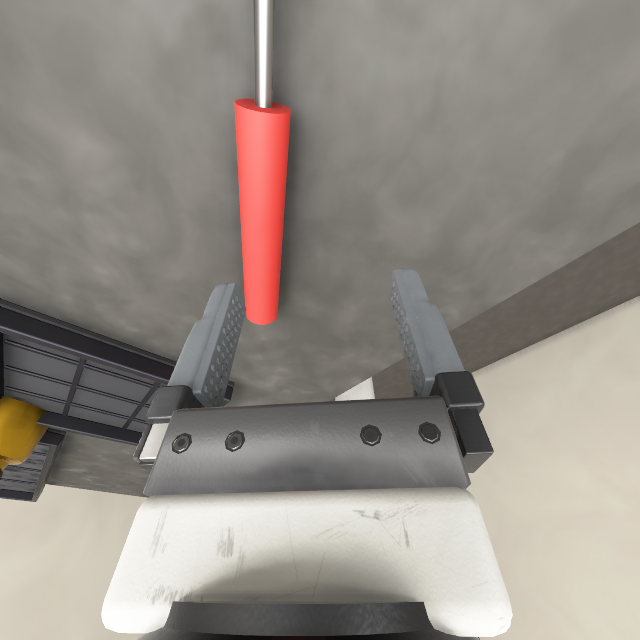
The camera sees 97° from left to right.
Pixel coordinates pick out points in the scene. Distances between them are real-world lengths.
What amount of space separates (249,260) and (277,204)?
42 millimetres

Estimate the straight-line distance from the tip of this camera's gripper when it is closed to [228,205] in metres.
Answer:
0.096

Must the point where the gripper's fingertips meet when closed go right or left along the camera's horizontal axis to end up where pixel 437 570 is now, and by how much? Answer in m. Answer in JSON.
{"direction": "right", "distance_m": 0.022}

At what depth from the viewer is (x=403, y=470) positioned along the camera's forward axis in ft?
0.190

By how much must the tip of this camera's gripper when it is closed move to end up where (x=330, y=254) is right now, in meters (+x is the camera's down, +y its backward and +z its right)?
(-0.034, -0.077, 0.010)

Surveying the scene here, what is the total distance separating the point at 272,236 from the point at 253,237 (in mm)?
11

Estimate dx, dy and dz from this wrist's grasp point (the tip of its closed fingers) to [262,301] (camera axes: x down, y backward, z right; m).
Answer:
(0.000, -0.077, -0.040)

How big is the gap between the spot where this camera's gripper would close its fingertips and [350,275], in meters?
0.097

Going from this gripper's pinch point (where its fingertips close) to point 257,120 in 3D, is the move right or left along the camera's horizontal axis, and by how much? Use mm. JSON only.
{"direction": "left", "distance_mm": 26}

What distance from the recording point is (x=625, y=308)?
1257 mm

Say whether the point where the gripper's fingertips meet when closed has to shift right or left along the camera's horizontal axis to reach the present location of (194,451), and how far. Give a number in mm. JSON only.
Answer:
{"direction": "left", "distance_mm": 27}

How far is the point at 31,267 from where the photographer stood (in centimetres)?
21.5

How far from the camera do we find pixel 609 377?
1200mm

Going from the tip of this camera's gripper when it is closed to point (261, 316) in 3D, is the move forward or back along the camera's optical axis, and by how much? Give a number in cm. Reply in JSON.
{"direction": "forward", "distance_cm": 8.8}

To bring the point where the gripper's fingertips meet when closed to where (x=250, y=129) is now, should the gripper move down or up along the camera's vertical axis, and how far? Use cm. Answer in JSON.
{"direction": "up", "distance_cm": 7.3}

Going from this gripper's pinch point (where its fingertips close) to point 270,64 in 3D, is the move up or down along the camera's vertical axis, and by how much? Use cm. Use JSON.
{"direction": "up", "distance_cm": 9.5}

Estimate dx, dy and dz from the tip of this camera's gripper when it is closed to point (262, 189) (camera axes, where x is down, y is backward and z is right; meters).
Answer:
(-0.055, -0.018, -0.028)

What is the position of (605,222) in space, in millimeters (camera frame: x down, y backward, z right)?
(-66, -189, 192)

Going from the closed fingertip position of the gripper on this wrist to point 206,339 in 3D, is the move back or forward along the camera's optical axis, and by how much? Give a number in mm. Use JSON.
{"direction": "back", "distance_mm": 27}

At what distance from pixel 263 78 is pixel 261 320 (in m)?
0.146
